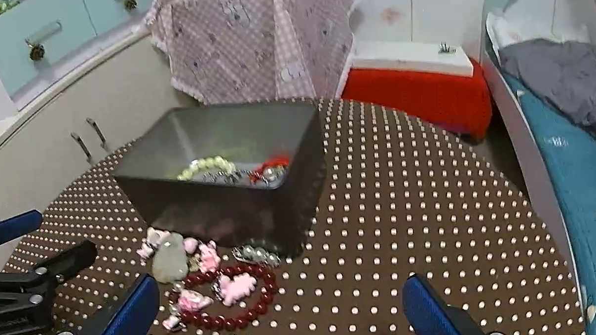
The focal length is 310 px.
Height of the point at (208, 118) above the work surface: 5.0 cm
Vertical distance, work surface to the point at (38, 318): 8.1 cm
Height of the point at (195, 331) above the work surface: 0.0 cm
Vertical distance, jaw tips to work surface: 6.2 cm
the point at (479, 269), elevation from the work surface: 0.0 cm
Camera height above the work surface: 17.6 cm
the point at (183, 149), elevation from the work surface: 2.0 cm
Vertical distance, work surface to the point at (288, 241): 1.7 cm
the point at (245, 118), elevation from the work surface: 4.8 cm
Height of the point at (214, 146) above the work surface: 1.8 cm
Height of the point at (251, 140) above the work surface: 2.5 cm
